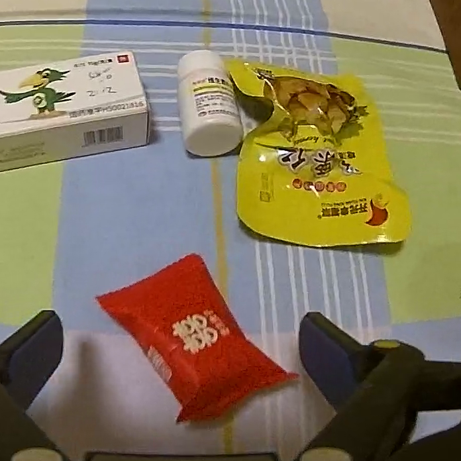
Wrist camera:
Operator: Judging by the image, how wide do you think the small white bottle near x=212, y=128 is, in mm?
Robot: I'd say 26 millimetres.
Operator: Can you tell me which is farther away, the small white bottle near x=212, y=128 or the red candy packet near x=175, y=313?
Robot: The small white bottle sits farther back.
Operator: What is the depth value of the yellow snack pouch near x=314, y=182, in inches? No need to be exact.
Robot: Looks like 9 inches.
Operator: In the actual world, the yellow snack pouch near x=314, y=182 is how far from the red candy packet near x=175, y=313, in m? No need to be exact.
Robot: approx 0.10 metres
